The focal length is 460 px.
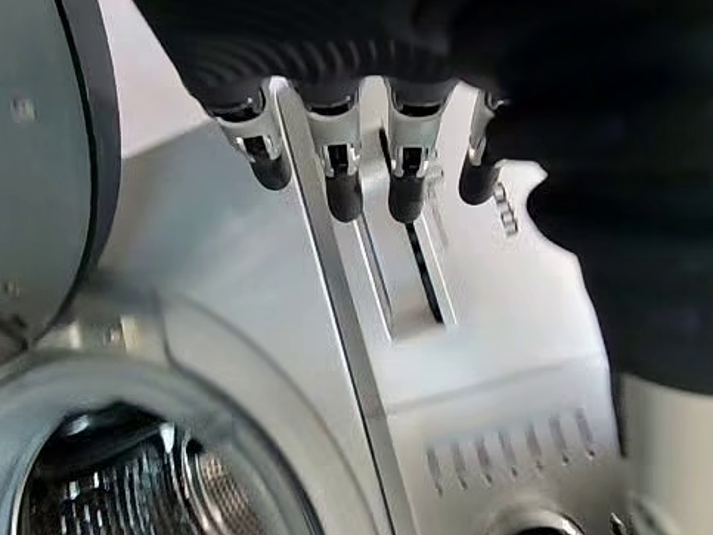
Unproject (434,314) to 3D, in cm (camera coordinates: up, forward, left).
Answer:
(-2.8, 26.9, -4.7)

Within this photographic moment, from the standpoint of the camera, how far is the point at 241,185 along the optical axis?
302mm

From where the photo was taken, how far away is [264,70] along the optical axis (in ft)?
0.296

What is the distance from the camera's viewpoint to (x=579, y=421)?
25.0 cm

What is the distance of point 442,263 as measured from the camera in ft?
0.887

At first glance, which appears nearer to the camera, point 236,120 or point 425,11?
point 425,11

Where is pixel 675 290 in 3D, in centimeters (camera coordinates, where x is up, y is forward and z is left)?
(-0.3, 6.3, -4.5)

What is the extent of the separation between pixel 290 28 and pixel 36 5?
15.6 cm

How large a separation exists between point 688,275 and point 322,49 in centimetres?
6.8

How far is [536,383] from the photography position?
0.840ft

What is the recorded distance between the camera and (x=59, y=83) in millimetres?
194

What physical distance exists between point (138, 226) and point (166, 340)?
0.077 meters

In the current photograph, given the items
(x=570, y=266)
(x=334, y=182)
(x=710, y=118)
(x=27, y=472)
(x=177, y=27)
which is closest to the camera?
(x=710, y=118)

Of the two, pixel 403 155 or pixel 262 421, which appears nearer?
pixel 403 155

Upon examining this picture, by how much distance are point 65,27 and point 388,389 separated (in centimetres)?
22.6

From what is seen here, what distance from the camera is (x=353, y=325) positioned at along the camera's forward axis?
28.0 cm

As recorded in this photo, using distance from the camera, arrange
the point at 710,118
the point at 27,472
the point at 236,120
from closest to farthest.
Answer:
the point at 710,118 → the point at 236,120 → the point at 27,472

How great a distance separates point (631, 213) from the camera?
0.062 m

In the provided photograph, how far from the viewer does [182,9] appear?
7.7 cm

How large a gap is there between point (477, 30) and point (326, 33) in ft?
0.085

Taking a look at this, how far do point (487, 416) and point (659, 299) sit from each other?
214mm

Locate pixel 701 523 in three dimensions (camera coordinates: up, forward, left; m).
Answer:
(-0.045, 0.076, -0.060)

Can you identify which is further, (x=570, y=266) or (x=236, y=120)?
(x=570, y=266)
